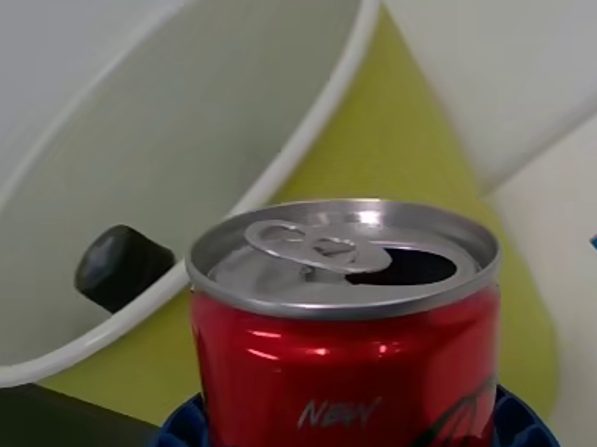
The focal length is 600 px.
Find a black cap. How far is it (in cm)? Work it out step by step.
Position in the image: (116, 267)
Edges: (89, 297), (147, 238)
Span in the image = sqrt((147 - 89)^2 + (297 - 238)^2) = 83 px
Real span ≈ 3.0 cm
Depth = focal length * real span / span in the image = 600 * 3.0 / 83 = 21.7 cm
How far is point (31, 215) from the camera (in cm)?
28.8
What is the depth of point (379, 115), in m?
0.177
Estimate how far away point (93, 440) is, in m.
0.322
